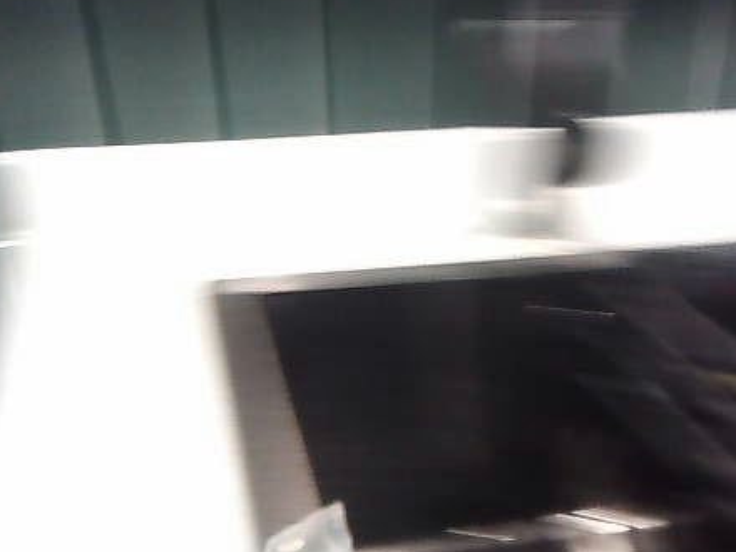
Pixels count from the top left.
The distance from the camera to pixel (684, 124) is sixty-three centimetres.
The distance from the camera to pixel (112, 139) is fifty-two centimetres.
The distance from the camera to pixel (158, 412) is thirty-three centimetres.
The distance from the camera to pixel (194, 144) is fifty-three centimetres.
